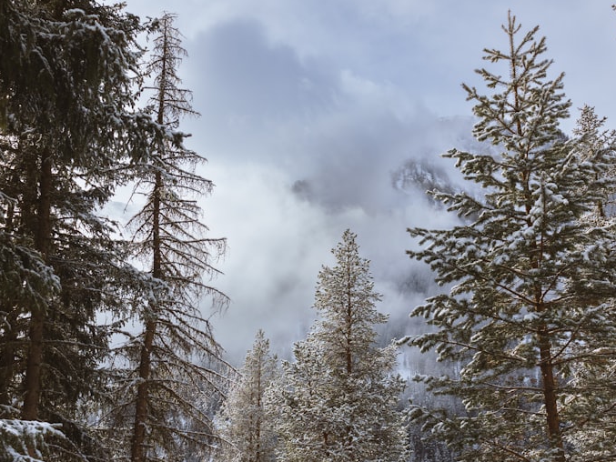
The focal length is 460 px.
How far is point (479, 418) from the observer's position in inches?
301

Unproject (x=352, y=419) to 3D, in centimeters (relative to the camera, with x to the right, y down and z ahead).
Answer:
(119, 511, 1215)

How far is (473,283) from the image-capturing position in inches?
310

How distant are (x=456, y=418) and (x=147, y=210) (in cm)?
829

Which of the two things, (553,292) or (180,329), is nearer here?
(553,292)

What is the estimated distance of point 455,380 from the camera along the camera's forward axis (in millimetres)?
7729

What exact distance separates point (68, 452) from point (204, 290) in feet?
15.2

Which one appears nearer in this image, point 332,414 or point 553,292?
point 553,292

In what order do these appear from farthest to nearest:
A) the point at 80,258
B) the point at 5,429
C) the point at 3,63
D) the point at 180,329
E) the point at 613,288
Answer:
the point at 180,329
the point at 80,258
the point at 613,288
the point at 3,63
the point at 5,429

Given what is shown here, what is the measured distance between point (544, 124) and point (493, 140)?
0.90m

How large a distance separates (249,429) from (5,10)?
20.9 meters

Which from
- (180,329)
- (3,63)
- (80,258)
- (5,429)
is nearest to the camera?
(5,429)

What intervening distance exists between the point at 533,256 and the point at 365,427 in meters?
6.87

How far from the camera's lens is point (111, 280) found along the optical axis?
27.8ft

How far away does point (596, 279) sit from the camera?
7.33 m

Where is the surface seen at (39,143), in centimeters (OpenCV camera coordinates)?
(-410, -132, 695)

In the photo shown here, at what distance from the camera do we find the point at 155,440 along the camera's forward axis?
10.2 meters

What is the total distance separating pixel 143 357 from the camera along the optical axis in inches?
408

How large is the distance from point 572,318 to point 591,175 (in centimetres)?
236

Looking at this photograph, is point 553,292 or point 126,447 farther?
point 126,447

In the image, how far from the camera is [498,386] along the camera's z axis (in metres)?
7.56

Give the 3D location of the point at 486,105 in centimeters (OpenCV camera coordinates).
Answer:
(329, -229, 878)

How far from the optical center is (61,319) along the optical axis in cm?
912
